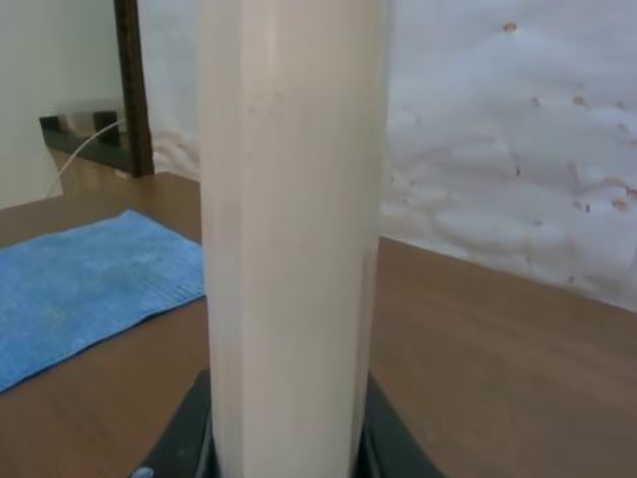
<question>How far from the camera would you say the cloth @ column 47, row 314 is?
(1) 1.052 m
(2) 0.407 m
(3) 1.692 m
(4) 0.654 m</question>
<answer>(2) 0.407 m</answer>
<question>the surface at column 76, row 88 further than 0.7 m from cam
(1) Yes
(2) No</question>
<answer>(1) Yes</answer>
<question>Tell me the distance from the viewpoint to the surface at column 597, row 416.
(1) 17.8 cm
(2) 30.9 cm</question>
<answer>(2) 30.9 cm</answer>
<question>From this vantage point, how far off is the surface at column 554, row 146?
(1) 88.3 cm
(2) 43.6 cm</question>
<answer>(2) 43.6 cm</answer>
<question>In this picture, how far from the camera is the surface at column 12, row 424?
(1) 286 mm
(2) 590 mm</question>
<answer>(1) 286 mm</answer>
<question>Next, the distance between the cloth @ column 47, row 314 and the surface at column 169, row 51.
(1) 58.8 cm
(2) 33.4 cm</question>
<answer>(1) 58.8 cm</answer>
